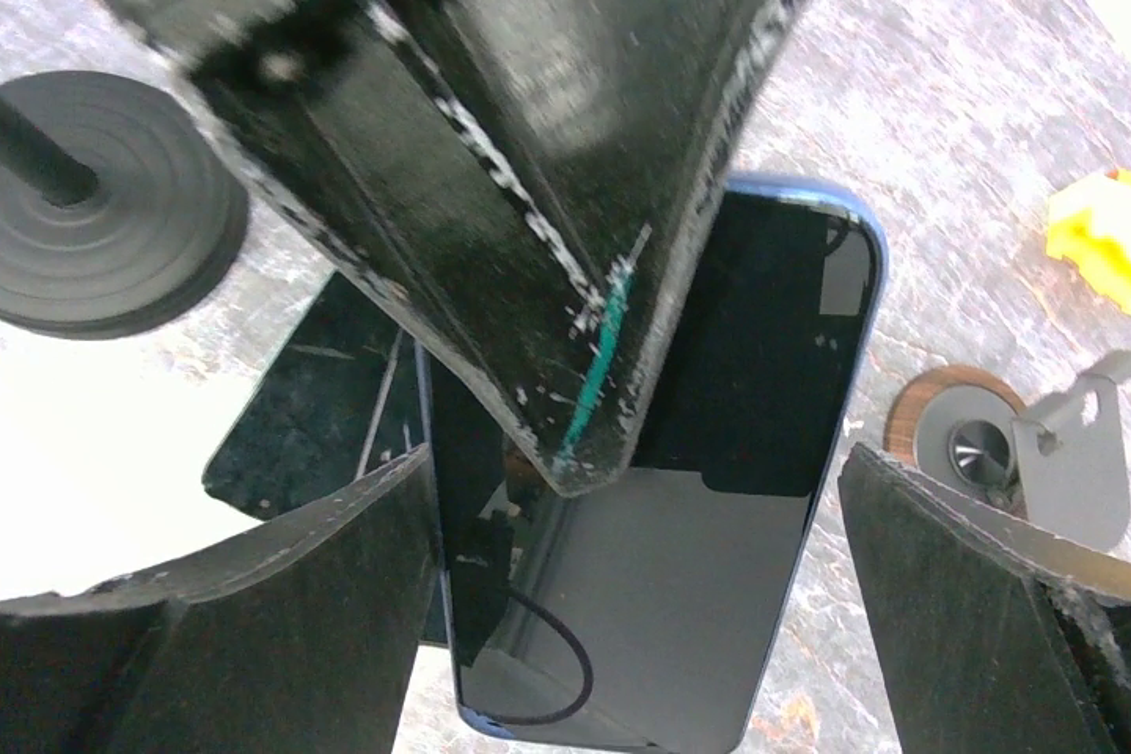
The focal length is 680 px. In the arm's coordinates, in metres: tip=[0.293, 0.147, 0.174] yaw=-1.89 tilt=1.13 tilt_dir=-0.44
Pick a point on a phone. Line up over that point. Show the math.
Phone: at (614, 588)
Where the gripper would land: (644, 455)
Error right in the picture ≈ -0.008 m
Error up in the picture ≈ -0.028 m
Picture right, in the arm's axes = (cos(yaw), sin(yaw)) = (cos(-1.89), sin(-1.89)) = (-0.314, -0.949)
Picture up, in the arm's axes = (-sin(yaw), cos(yaw)) = (0.949, -0.314)
Move = error right × picture right + error up × picture up = -0.008 × (-0.314, -0.949) + (-0.028) × (0.949, -0.314) = (-0.024, 0.016) m
Target = tip + move = (0.293, 0.147) + (-0.024, 0.016) = (0.269, 0.163) m
Distance to move = √((-0.024)² + 0.016²) = 0.029 m
Lined up before the move (within 0.02 m)? 0.029 ≥ 0.02, so no
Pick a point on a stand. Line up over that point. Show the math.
Stand: at (115, 195)
Where the gripper would land: (644, 455)
Error right in the picture ≈ -0.184 m
Error up in the picture ≈ 0.115 m
Picture right, in the arm's axes = (cos(yaw), sin(yaw)) = (cos(-1.89), sin(-1.89)) = (-0.314, -0.949)
Picture up, in the arm's axes = (-sin(yaw), cos(yaw)) = (0.949, -0.314)
Move = error right × picture right + error up × picture up = -0.184 × (-0.314, -0.949) + 0.115 × (0.949, -0.314) = (0.167, 0.139) m
Target = tip + move = (0.293, 0.147) + (0.167, 0.139) = (0.460, 0.286) m
Distance to move = √(0.167² + 0.139²) = 0.217 m
Lined up before the move (within 0.02 m)? 0.217 ≥ 0.02, so no
